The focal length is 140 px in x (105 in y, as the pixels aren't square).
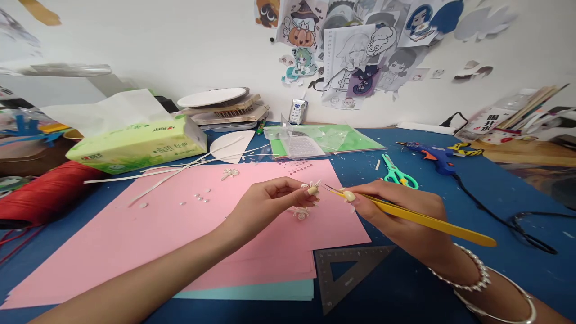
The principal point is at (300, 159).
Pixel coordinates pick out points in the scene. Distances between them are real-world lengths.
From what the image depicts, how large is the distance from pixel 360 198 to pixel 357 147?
0.273m

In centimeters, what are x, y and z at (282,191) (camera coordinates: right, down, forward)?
(-2.4, 5.7, 19.0)

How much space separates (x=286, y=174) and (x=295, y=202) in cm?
14.1

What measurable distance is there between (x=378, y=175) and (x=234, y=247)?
0.296 m

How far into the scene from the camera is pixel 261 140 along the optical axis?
391 millimetres

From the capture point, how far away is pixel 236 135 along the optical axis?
1.324 feet

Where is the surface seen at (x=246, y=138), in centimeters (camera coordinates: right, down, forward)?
(-14.9, -7.8, 39.3)

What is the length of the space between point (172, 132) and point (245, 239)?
0.910 ft

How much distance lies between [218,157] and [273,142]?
136 mm

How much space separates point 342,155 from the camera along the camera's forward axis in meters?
0.357

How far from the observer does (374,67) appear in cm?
41.5

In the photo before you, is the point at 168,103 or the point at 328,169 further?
the point at 168,103

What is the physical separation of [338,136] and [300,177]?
7.64 inches

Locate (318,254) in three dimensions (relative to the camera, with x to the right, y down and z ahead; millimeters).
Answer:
(23, 159, 181)

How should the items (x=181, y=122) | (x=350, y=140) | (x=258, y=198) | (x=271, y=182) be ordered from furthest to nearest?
(x=350, y=140) > (x=181, y=122) > (x=271, y=182) > (x=258, y=198)

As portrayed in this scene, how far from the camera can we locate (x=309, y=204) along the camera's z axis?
177 mm

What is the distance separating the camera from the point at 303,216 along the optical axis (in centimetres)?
21.4

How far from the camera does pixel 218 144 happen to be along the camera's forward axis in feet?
1.170

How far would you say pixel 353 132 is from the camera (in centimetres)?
45.8

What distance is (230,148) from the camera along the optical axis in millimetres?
349

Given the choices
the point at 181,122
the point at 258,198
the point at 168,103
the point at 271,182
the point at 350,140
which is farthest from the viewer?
the point at 168,103

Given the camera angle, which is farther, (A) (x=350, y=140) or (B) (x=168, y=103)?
(B) (x=168, y=103)

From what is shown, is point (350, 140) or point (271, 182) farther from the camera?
point (350, 140)
